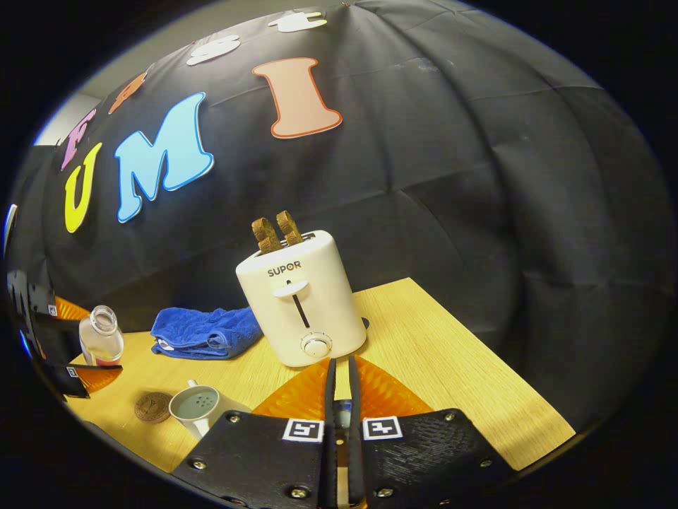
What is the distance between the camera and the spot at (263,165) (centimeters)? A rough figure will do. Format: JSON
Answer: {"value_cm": 43}
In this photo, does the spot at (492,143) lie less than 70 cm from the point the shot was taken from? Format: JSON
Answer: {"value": true}
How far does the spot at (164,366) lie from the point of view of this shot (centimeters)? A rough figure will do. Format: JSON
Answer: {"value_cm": 27}
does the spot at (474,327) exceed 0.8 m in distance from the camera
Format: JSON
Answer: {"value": false}
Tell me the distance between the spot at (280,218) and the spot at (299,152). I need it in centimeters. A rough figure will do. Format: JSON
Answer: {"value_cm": 23}
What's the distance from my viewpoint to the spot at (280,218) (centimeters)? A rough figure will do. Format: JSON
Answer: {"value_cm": 31}
